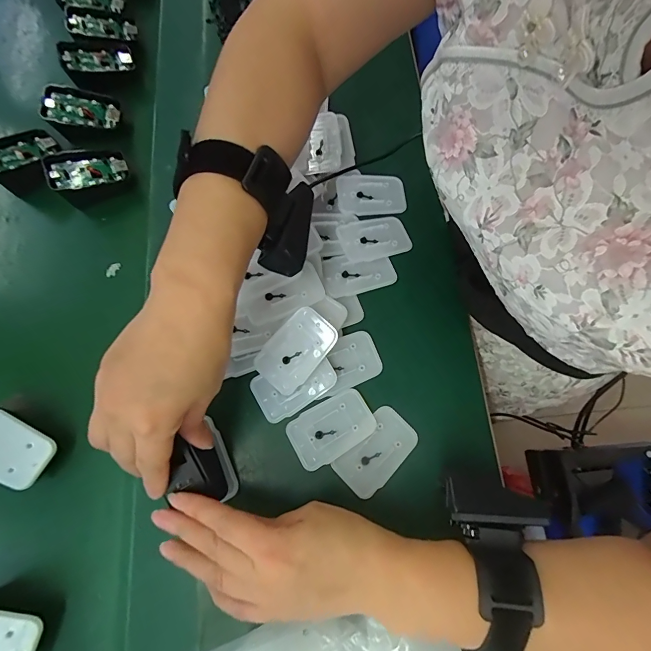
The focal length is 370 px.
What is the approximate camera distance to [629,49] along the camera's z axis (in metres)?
0.137

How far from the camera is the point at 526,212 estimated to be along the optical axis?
0.676 ft

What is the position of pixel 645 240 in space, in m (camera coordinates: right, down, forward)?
(0.142, -0.038, 0.161)

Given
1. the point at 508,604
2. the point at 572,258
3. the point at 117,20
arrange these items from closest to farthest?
the point at 572,258
the point at 508,604
the point at 117,20

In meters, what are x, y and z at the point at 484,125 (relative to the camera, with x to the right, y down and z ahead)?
(0.094, -0.117, 0.217)

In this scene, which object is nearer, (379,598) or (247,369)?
(379,598)

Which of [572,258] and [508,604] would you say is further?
[508,604]

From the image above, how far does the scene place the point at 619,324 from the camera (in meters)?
0.171

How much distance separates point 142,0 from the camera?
17.67 inches

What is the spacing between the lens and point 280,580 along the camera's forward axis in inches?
8.61

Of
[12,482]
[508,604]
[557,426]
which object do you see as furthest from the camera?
[557,426]

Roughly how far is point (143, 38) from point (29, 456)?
1.480 feet

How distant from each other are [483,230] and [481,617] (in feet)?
0.729

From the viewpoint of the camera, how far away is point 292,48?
0.778 ft

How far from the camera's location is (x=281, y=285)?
325mm

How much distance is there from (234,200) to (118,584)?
31.0 cm

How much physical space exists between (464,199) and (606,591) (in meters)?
0.247

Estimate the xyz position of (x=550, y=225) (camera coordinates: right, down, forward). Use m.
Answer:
(0.120, -0.053, 0.195)

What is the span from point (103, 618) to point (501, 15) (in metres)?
0.471

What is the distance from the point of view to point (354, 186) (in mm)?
374

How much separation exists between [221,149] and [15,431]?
26.6 centimetres

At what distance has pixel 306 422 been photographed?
12.44 inches

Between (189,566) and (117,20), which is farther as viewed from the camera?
(117,20)
